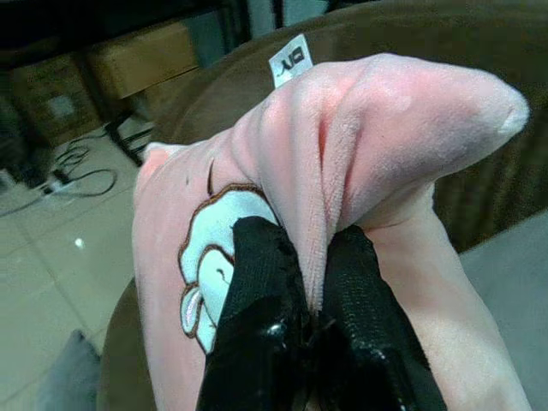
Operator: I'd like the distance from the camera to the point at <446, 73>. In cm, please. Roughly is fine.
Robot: 7 cm
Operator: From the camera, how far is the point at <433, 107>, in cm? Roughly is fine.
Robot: 7 cm
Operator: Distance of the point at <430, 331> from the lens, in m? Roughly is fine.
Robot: 0.10 m
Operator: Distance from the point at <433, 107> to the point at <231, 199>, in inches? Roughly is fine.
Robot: 3 in
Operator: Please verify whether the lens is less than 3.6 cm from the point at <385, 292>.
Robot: No
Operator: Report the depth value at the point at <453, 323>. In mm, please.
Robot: 108 mm
